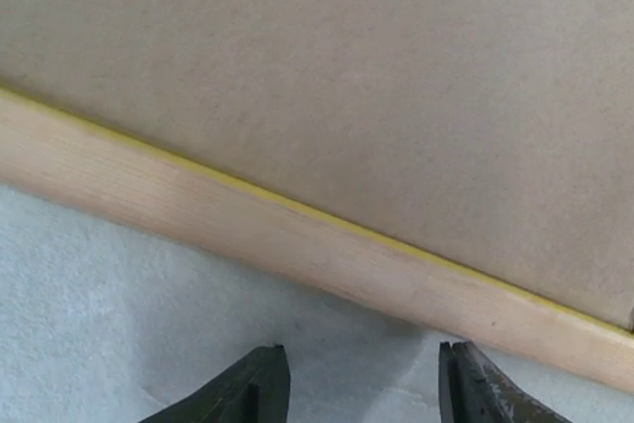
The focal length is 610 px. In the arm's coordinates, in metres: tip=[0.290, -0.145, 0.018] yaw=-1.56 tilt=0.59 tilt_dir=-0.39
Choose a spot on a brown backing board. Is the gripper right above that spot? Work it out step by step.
Brown backing board: at (598, 96)
Spot straight below the gripper: (361, 346)
Offset right in the picture: about 0.059 m
Offset up in the picture: about 0.061 m
Picture right, in the arm's axes = (cos(yaw), sin(yaw)) = (cos(-1.56), sin(-1.56)) = (0.011, -1.000)
Picture up, in the arm's axes = (-sin(yaw), cos(yaw)) = (1.000, 0.011)
Move = offset right * picture right + offset up * picture up = 0.059 * (0.011, -1.000) + 0.061 * (1.000, 0.011) = (0.062, -0.058) m
New position = tip + move = (0.290, -0.145) + (0.062, -0.058) = (0.352, -0.203) m
Length of the move = sqrt(0.062^2 + (-0.058)^2) = 0.085 m
Lined up (within 0.02 m)? 0.085 >= 0.02, so no
